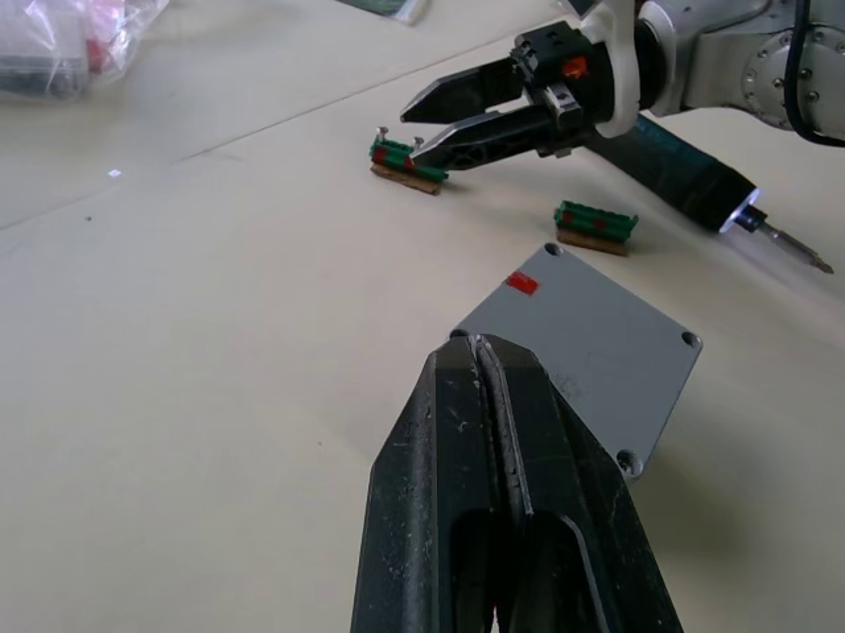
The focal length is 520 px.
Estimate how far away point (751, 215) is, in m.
0.343
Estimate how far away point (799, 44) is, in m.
0.239
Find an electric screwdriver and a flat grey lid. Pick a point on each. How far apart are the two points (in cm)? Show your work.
Electric screwdriver: at (676, 168), depth ≈ 35.3 cm
Flat grey lid: at (594, 346), depth ≈ 18.5 cm
Gap across the image ≈ 15.8 cm
Depth gap = 35.3 - 18.5 = 16.8 cm
Distance = sqrt(gap across the image^2 + depth gap^2) = sqrt(15.8^2 + 16.8^2) = 23.1 cm
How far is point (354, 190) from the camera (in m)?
0.301
